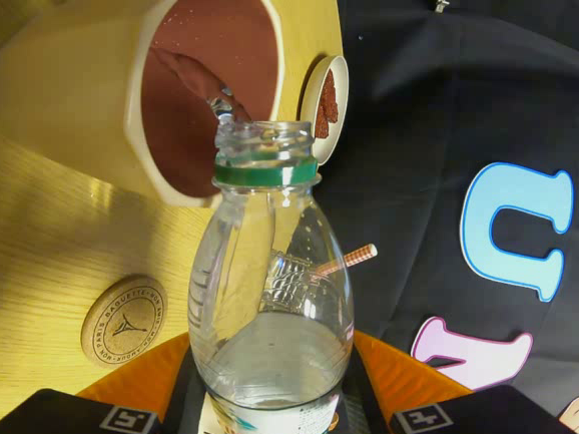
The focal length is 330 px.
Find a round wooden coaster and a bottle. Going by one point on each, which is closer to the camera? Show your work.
Round wooden coaster: pixel (127, 313), depth ≈ 21.0 cm
Bottle: pixel (269, 311), depth ≈ 9.0 cm
Compare the depths: 9.0 < 21.0
Closer to the camera: bottle
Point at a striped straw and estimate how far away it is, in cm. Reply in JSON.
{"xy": [359, 256], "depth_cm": 32.0}
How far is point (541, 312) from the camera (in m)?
0.493
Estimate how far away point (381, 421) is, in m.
0.068
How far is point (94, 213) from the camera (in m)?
0.173
